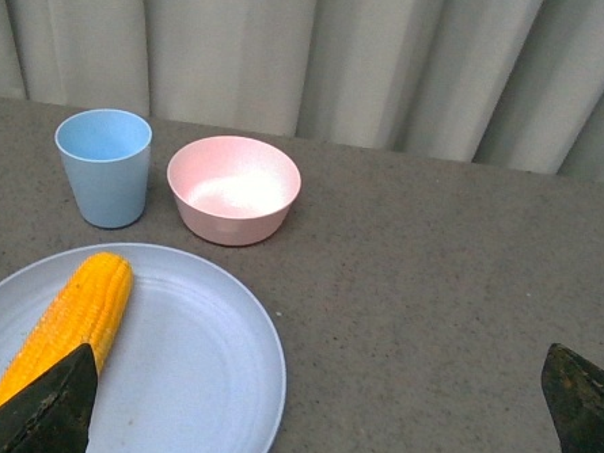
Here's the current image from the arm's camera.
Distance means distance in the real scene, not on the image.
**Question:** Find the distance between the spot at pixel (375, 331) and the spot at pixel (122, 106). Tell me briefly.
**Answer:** I get 38.8 cm.

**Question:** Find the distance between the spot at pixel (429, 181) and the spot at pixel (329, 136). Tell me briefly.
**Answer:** I get 13.1 cm.

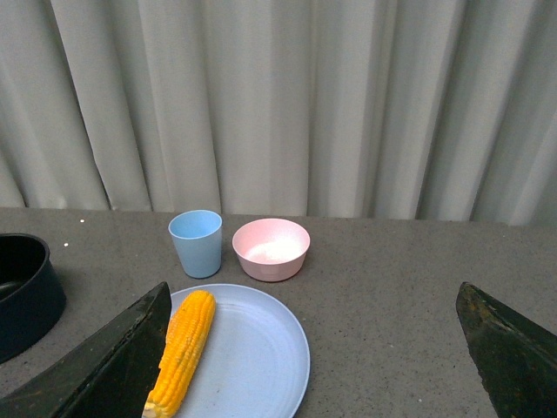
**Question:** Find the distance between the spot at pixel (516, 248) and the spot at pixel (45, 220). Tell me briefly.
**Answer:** I get 88.0 cm.

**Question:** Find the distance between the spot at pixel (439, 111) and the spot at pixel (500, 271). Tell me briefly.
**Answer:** I get 28.0 cm.

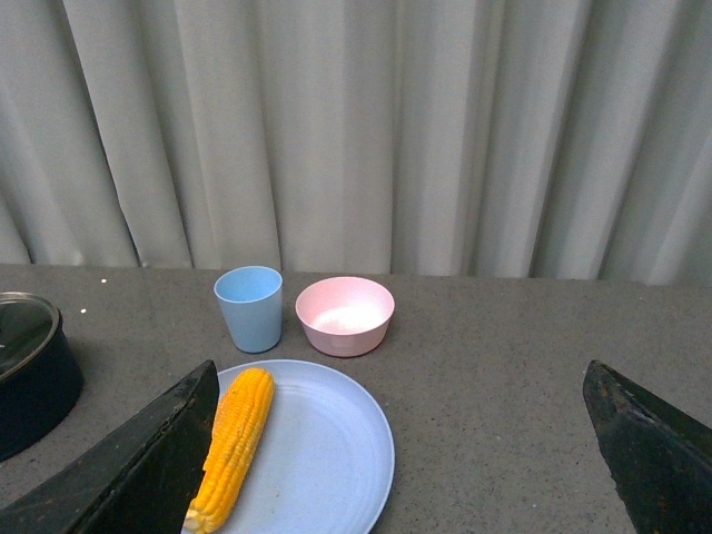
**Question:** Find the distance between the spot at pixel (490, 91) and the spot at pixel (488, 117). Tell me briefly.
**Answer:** I get 3.4 cm.

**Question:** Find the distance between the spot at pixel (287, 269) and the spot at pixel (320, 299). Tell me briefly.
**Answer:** I get 15.3 cm.

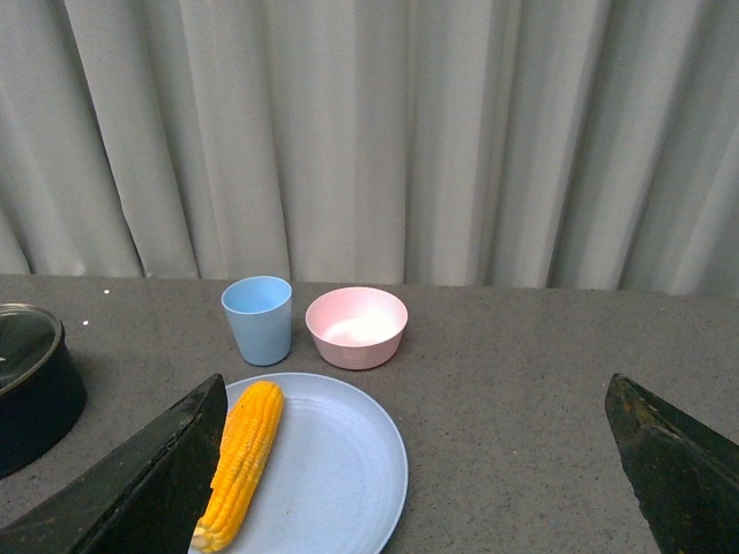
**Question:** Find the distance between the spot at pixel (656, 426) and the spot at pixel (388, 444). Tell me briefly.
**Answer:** I get 34.9 cm.

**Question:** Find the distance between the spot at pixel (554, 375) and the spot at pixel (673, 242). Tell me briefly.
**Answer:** I get 30.4 cm.

